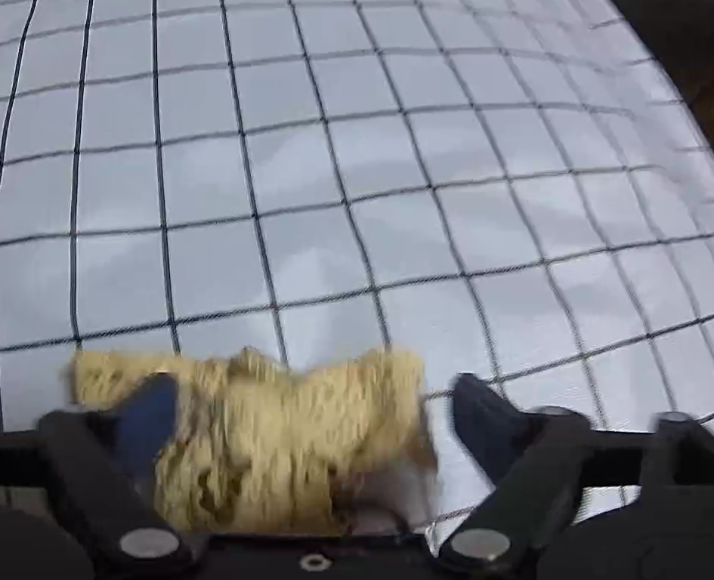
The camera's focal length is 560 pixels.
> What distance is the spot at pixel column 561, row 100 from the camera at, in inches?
Approx. 10 inches.
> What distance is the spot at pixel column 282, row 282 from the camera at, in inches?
Approx. 7 inches.
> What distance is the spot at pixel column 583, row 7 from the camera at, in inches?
Approx. 14 inches.
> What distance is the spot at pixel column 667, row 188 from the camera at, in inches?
Approx. 9 inches.
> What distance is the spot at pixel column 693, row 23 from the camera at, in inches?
Approx. 18 inches.
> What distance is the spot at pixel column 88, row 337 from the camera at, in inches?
Approx. 7 inches.
